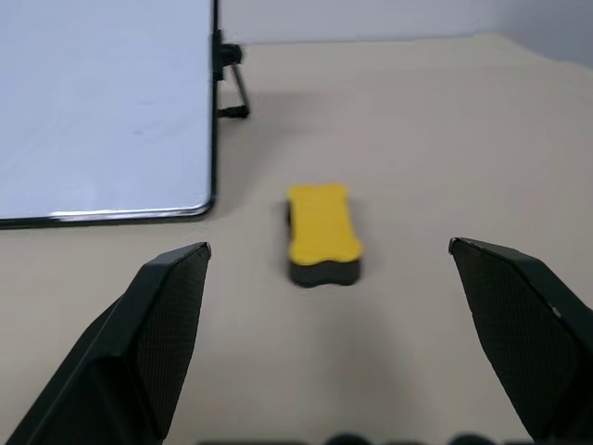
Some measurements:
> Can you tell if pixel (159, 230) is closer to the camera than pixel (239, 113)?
yes
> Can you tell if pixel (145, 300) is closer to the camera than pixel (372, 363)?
yes
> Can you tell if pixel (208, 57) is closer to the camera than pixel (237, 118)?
yes
